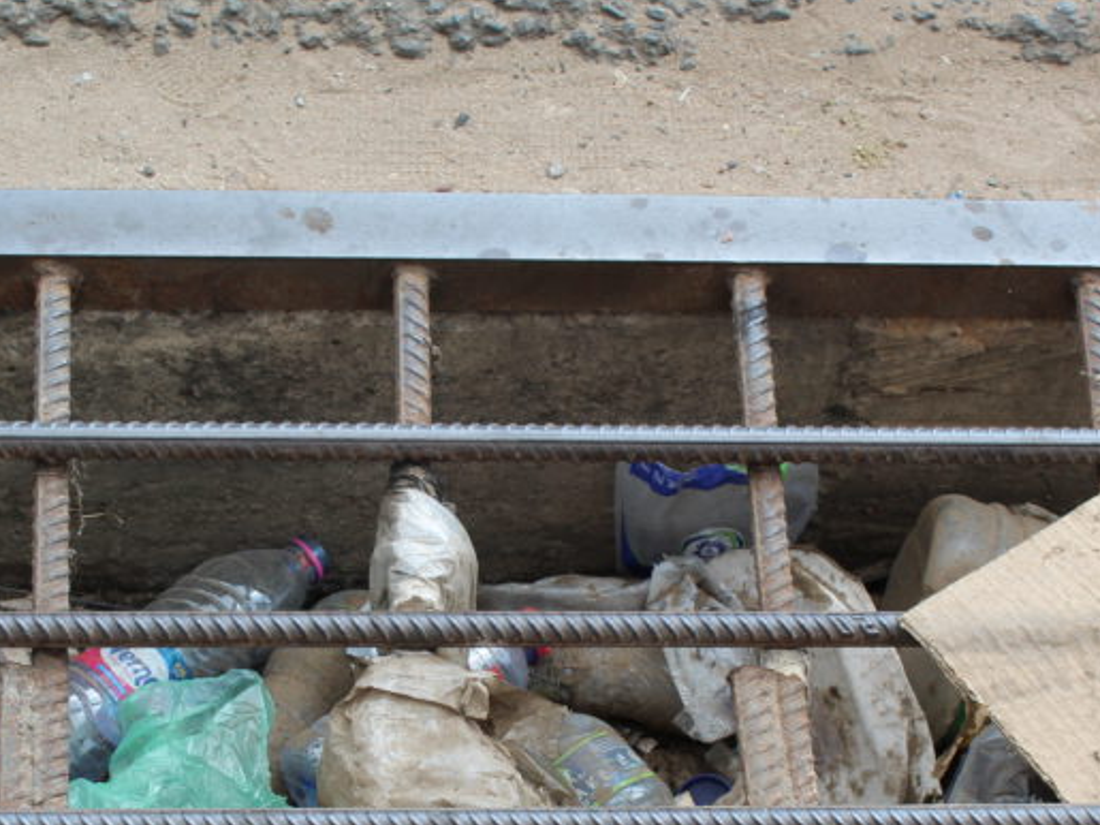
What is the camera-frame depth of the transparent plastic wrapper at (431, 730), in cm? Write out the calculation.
Edge pixels: (317, 800), (547, 801)
Real size across the line of sight ~ 29.7 cm
Size in pixels = sqrt((547 - 317)**2 + (801 - 800)**2) = 230 px
Focal length ~ 1810 px
Depth = focal length * real size / size in pixels = 1810 * 29.7 / 230 = 233.7 cm
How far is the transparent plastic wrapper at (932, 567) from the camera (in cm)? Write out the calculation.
Edge pixels: (1043, 509), (935, 746)
Real size across the line of sight ~ 38.8 cm
Size in pixels = sqrt((1043 - 935)**2 + (746 - 509)**2) = 260 px
Depth = focal length * real size / size in pixels = 1810 * 38.8 / 260 = 270.1 cm
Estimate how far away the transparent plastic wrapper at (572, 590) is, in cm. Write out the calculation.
Edge pixels: (478, 592), (648, 592)
Real size across the line of sight ~ 26.4 cm
Size in pixels = 648 - 478 = 170 px
Depth = focal length * real size / size in pixels = 1810 * 26.4 / 170 = 281.1 cm
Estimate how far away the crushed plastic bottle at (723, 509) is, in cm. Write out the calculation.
Edge pixels: (613, 515), (814, 515)
Real size across the line of sight ~ 31.2 cm
Size in pixels = 814 - 613 = 201 px
Depth = focal length * real size / size in pixels = 1810 * 31.2 / 201 = 281.0 cm
